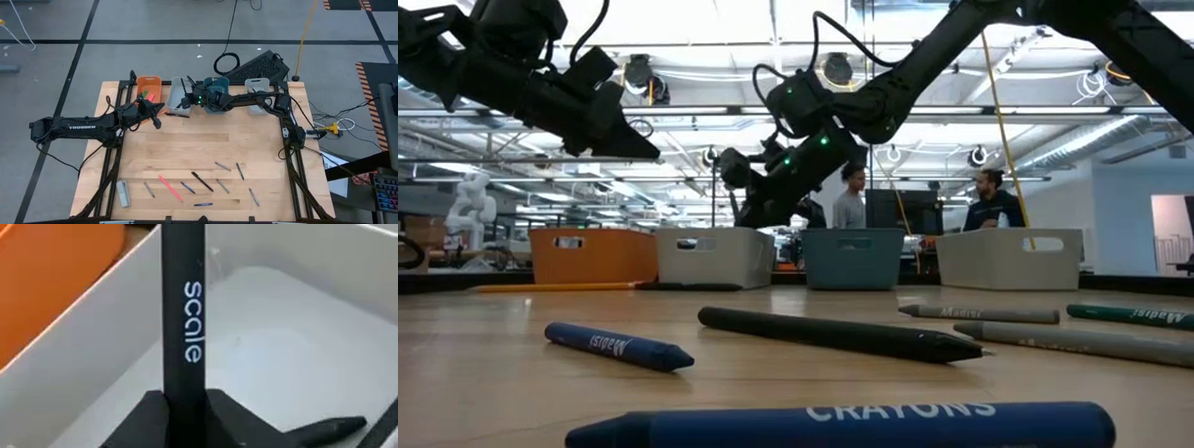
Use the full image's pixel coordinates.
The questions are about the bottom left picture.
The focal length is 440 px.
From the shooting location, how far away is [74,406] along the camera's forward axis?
0.214 meters

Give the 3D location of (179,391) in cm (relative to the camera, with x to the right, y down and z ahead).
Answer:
(-0.5, 1.2, 9.9)

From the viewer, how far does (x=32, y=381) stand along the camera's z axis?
0.188m

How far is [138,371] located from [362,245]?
0.119 m

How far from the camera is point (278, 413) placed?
200 mm

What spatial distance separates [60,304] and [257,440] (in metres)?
0.200

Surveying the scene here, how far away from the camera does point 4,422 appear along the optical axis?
18.5 centimetres

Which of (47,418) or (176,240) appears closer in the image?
(176,240)

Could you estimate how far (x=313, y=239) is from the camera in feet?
0.673

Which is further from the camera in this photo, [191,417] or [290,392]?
[290,392]

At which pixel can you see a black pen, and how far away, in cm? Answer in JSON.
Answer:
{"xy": [181, 250], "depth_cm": 9.6}

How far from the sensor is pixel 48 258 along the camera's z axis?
0.765ft

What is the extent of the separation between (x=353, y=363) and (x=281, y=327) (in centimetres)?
3.8

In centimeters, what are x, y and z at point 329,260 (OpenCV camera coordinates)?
(5.8, -3.4, 20.8)

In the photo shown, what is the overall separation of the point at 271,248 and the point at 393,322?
66mm

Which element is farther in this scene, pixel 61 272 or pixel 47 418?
pixel 61 272

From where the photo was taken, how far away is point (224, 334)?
0.763ft

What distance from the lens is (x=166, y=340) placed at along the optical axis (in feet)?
0.327
